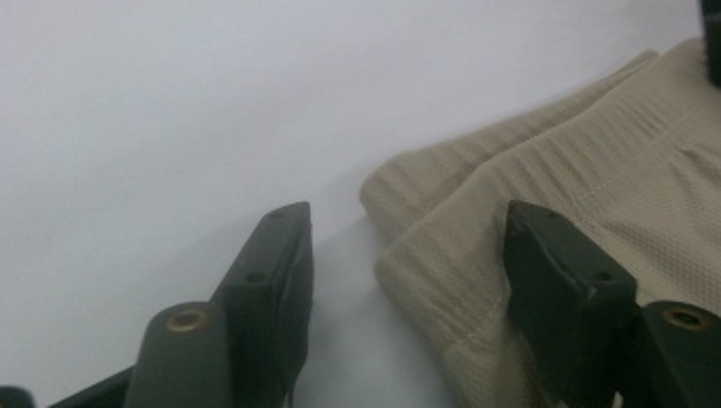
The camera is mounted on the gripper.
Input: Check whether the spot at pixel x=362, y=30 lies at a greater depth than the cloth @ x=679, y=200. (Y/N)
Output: Y
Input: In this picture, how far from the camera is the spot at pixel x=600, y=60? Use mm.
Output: ~157 mm
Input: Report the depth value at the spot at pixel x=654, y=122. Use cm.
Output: ~12.7 cm
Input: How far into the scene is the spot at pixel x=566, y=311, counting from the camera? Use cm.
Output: ~7.0 cm
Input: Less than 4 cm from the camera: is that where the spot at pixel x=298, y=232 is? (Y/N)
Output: N
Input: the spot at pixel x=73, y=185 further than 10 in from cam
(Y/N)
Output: N
